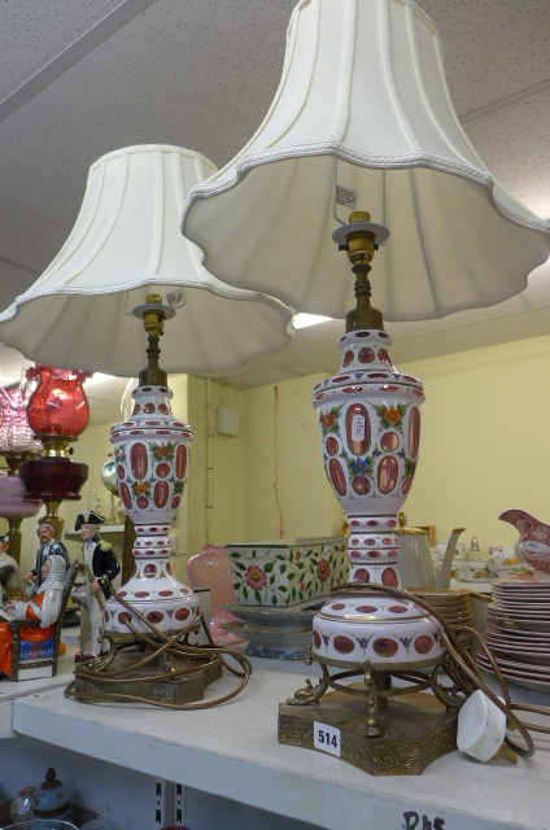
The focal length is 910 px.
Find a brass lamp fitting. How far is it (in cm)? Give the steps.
Position in the image: (361, 266)
Edges: (359, 210), (363, 327)
Apparent span = √((363 - 359)² + (327 - 210)²) = 117 px
Actual span ≈ 11.4 cm
Depth = focal length × actual span / apparent span = 910 × 11.4 / 117 = 88.7 cm
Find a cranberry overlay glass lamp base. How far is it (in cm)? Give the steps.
Position in the image: (372, 551)
Edges: (361, 213), (376, 773)
Apparent span = √((376 - 361)² + (773 - 213)²) = 560 px
Actual span ≈ 51.0 cm
Depth = focal length × actual span / apparent span = 910 × 51.0 / 560 = 82.9 cm
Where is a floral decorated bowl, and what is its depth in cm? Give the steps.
Position in the image: (287, 569)
Edges: (232, 577), (346, 562)
Apparent span = √((346 - 232)² + (577 - 562)²) = 115 px
Actual span ≈ 15.1 cm
Depth = focal length × actual span / apparent span = 910 × 15.1 / 115 = 119.5 cm
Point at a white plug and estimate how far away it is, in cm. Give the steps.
Position in the image: (480, 726)
Edges: (480, 689), (483, 761)
Apparent span = √((483 - 480)² + (761 - 689)²) = 72 px
Actual span ≈ 6.1 cm
Depth = focal length × actual span / apparent span = 910 × 6.1 / 72 = 77.1 cm
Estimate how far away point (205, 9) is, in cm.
140.0
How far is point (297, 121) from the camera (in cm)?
78.7
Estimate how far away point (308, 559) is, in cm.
121.7
